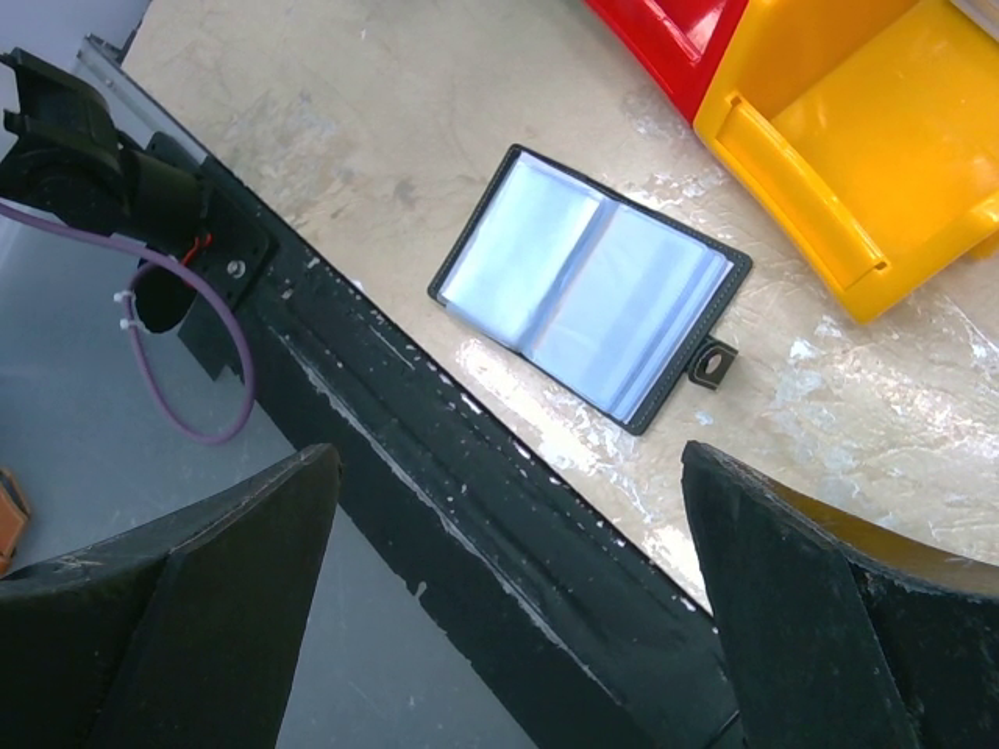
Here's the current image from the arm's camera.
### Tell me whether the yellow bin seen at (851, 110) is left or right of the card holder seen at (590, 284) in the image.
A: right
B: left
A

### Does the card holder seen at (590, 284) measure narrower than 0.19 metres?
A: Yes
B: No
A

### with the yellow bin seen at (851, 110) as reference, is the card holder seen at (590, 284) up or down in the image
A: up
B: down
B

